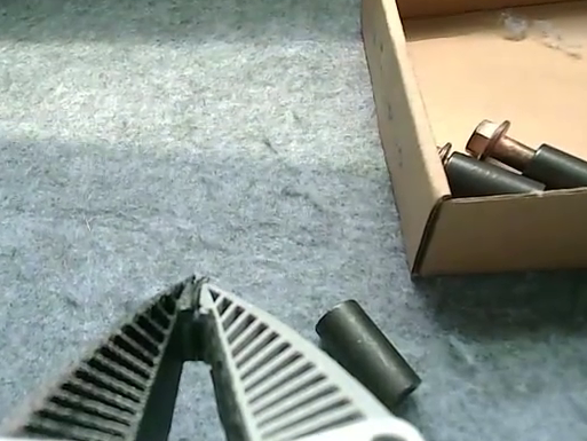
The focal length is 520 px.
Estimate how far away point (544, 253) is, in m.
0.18
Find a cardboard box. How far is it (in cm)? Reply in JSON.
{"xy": [449, 71], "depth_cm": 24.4}
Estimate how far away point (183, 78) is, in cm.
27.7
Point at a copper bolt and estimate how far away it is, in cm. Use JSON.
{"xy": [490, 142], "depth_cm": 20.0}
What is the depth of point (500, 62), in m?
0.24
